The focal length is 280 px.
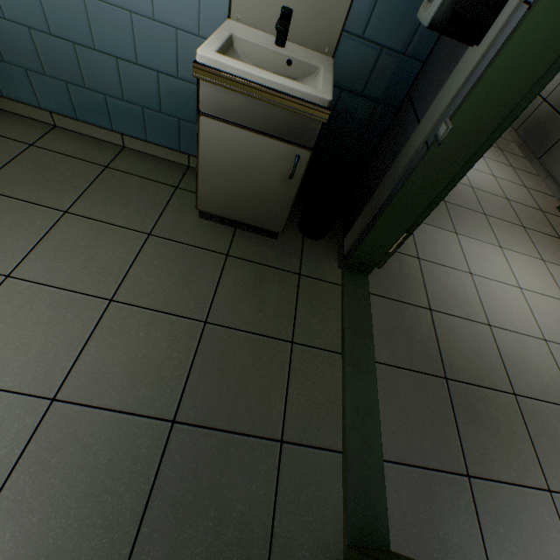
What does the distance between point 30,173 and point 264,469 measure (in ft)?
7.35

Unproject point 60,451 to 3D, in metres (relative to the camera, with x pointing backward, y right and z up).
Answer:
(-1.09, -0.85, -0.67)

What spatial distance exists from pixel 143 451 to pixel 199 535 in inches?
14.9

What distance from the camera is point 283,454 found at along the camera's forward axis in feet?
4.20

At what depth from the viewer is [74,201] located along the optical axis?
1771 mm

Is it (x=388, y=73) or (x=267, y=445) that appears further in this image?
(x=388, y=73)

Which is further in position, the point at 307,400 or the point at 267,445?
the point at 307,400

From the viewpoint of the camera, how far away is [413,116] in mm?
1507

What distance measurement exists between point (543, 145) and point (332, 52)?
4628mm

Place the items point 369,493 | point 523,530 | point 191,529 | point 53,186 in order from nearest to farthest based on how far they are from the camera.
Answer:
1. point 191,529
2. point 369,493
3. point 523,530
4. point 53,186

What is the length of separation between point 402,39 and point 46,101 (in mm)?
2370

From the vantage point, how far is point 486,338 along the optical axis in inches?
79.5

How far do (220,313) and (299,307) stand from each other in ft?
1.62

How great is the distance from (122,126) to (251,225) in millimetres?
1240

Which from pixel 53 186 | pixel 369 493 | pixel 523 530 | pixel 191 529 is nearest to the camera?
pixel 191 529

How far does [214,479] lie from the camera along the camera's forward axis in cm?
117

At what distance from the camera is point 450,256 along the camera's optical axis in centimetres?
246

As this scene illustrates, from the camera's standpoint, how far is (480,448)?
1.54m

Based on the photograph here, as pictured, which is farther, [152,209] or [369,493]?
[152,209]

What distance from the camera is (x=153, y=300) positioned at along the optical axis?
1.54 meters

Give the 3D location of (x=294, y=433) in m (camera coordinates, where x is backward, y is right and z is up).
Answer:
(-1.34, 0.07, -0.74)

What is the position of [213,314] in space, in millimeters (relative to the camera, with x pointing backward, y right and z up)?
(-1580, -378, -195)

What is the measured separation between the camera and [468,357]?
6.16ft
